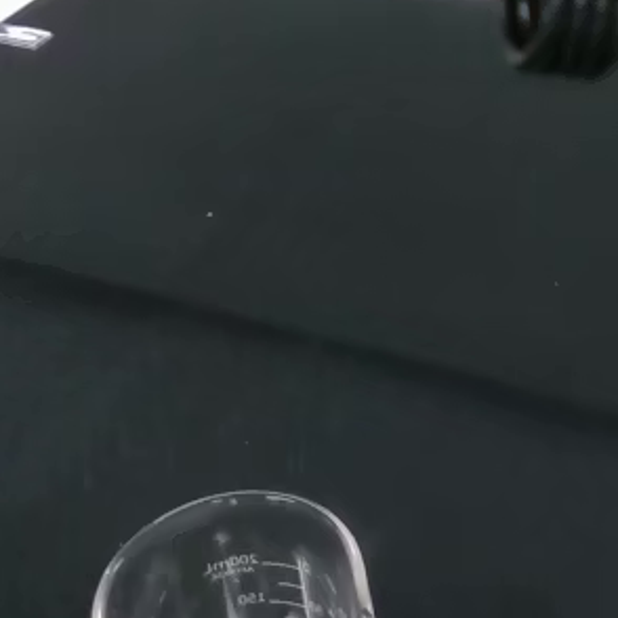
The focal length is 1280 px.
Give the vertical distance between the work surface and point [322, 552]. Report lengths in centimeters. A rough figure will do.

~9 cm.

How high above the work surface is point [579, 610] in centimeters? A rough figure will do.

~0 cm.

